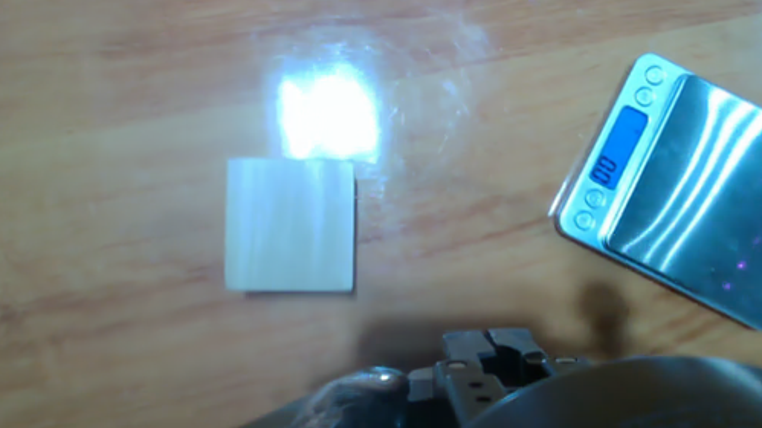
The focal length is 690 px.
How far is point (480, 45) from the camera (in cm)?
37.8
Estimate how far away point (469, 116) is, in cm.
37.6
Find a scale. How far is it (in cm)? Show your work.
Location: (701, 191)
Opposite edges: (658, 281), (747, 103)
Apparent size = √((747 - 658)² + (281 - 103)²) = 199 px
True size ≈ 10.4 cm
Depth = focal length × true size / apparent size = 690 × 10.4 / 199 = 36.1 cm
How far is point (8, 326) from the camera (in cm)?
36.8
